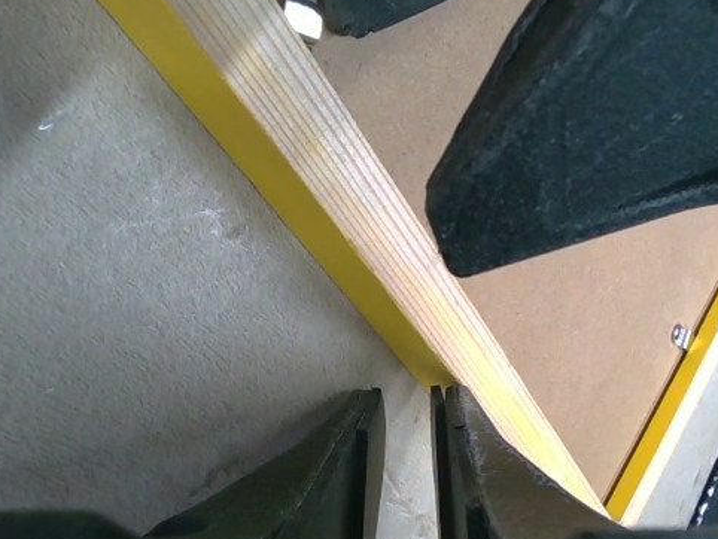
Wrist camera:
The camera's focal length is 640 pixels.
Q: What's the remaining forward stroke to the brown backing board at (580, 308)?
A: around 51 mm
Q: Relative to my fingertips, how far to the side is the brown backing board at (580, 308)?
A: 51 mm right
